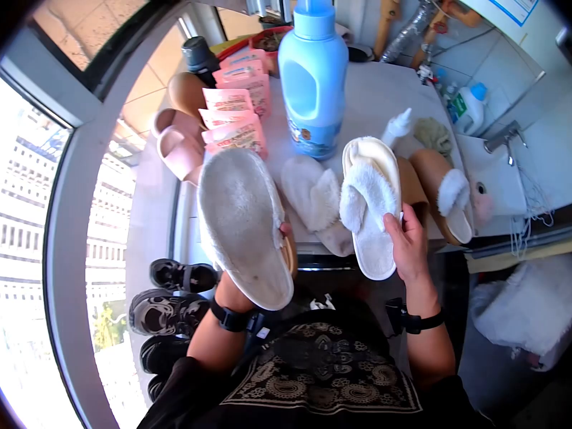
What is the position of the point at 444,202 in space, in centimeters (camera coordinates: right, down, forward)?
(32.9, -3.0, 37.1)

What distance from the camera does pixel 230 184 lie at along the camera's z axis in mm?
284

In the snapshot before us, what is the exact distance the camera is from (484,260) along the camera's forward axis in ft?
3.00

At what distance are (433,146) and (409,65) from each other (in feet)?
1.27

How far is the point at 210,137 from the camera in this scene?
36.9cm

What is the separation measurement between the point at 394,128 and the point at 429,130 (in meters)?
0.20

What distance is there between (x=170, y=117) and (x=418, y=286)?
67.9 cm

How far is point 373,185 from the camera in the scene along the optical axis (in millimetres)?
312

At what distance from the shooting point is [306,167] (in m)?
0.46

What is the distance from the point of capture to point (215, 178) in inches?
10.99

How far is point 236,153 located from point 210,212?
8.9cm

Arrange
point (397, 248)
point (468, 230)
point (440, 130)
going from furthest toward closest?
point (440, 130), point (468, 230), point (397, 248)

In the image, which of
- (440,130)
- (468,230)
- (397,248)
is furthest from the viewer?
(440,130)

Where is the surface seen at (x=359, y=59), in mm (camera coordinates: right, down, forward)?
(247, -541, 586)

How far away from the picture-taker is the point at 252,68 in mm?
411

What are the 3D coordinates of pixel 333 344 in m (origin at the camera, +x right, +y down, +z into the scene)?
(0.078, 0.213, 0.308)

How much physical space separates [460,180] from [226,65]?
578 mm

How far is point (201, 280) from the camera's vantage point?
0.52 m

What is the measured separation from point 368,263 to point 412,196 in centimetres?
15.6

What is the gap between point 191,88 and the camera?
1.744ft

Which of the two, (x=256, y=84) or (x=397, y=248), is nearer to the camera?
(x=397, y=248)

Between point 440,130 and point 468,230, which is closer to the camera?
point 468,230
